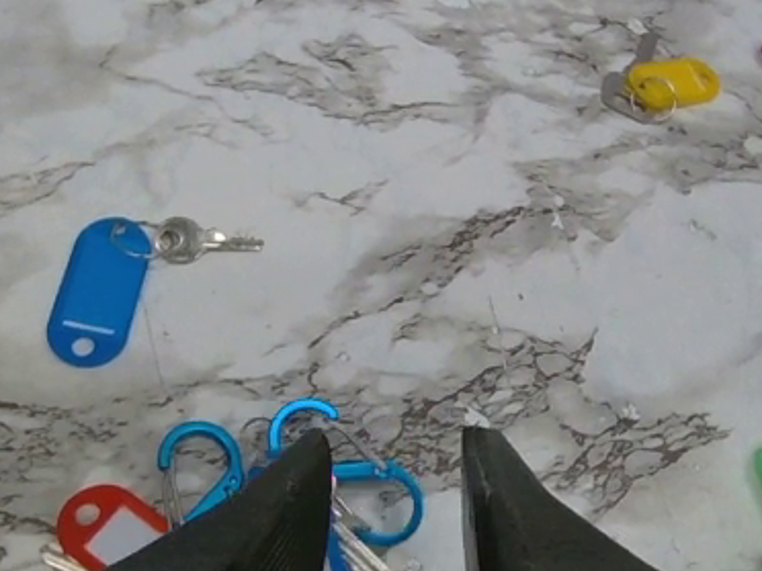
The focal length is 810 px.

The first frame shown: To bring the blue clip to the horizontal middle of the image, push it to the right.
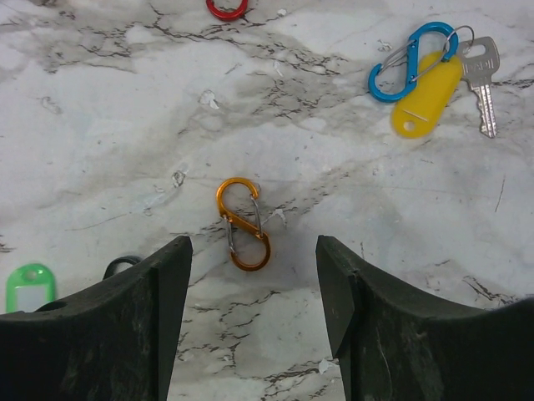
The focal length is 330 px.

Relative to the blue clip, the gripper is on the left.
